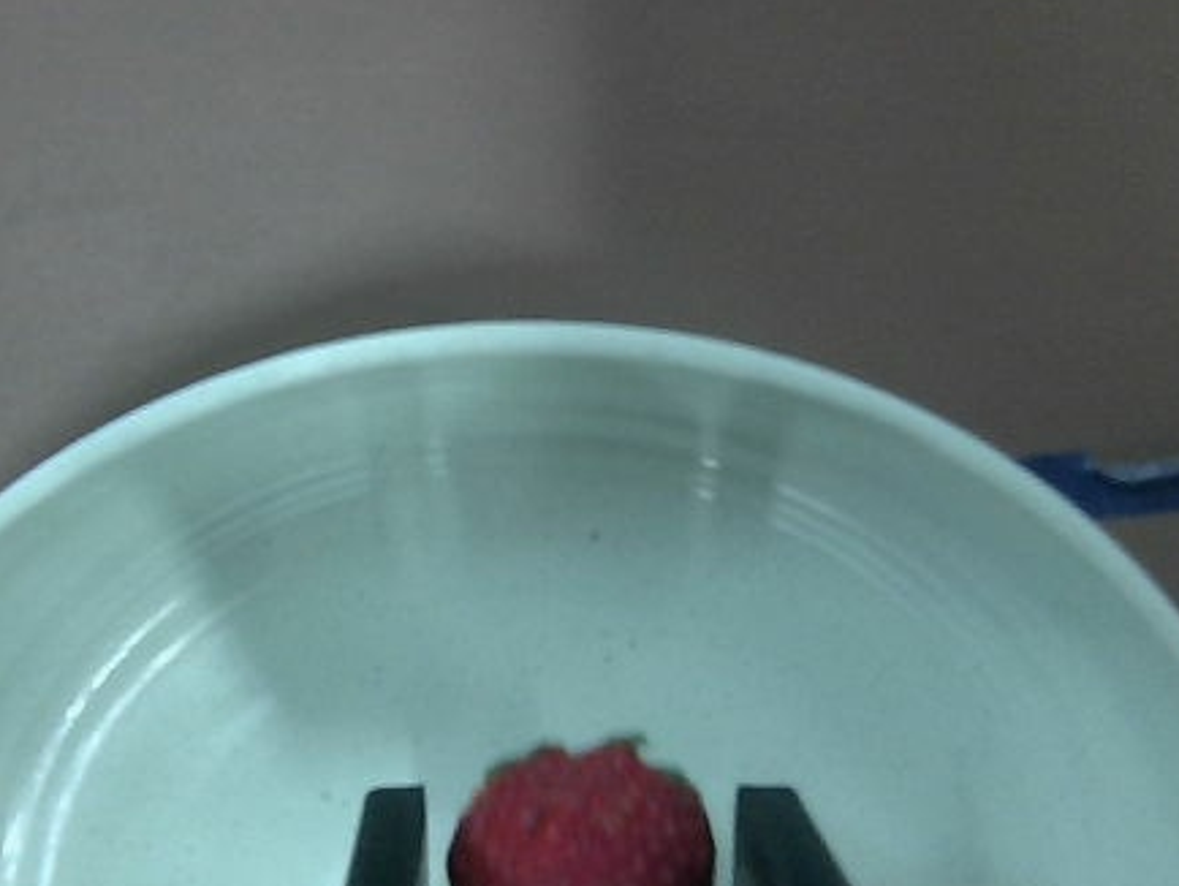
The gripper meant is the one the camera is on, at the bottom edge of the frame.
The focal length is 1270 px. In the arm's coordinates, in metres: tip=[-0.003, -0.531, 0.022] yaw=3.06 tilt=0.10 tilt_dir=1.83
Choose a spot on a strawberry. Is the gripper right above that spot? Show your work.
Strawberry: pixel (582, 871)
Going straight down, the gripper lands at: (585, 861)
Gap right in the image ≈ -0.002 m
Gap up in the image ≈ 0.008 m
Image right, in the arm's axes = (cos(yaw), sin(yaw)) = (cos(3.06), sin(3.06)) = (-0.997, 0.082)
Image up, in the arm's axes = (-sin(yaw), cos(yaw)) = (-0.082, -0.997)
Move = gap right × image right + gap up × image up = -0.002 × (-0.997, 0.082) + 0.008 × (-0.082, -0.997) = (0.001, -0.008) m
Target = tip + move = (-0.003, -0.531) + (0.001, -0.008) = (-0.002, -0.539) m
Distance to move = √(0.001² + (-0.008)²) = 0.008 m
Lined up (within 0.02 m)? 0.008 < 0.02, so yes
